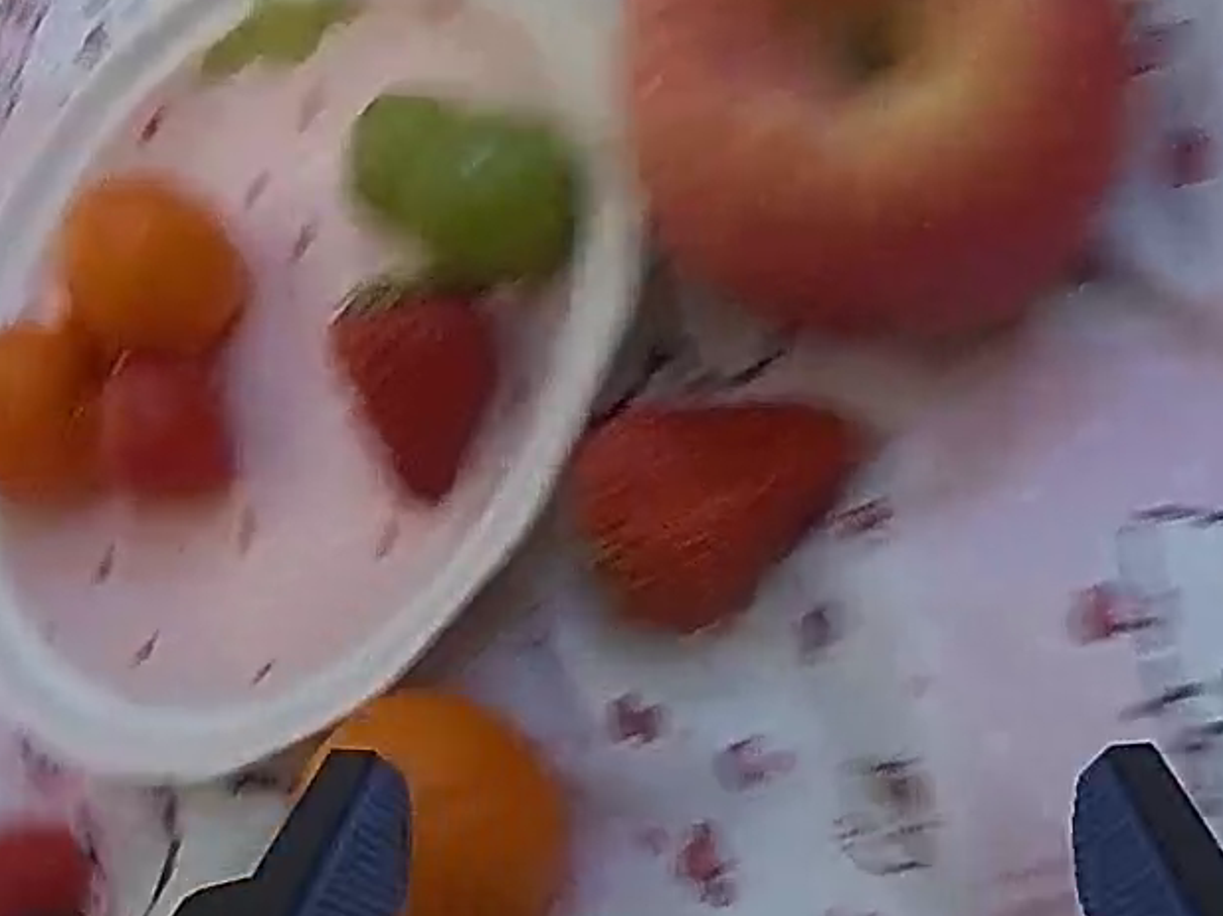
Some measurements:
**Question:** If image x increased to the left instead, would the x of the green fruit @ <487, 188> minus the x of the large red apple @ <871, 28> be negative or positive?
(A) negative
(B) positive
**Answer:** B

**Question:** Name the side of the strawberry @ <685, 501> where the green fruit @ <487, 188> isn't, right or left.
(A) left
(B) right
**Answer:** B

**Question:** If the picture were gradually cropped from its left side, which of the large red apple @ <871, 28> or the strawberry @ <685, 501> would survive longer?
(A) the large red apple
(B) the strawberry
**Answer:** A

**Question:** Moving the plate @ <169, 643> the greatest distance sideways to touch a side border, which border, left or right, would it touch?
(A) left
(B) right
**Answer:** B

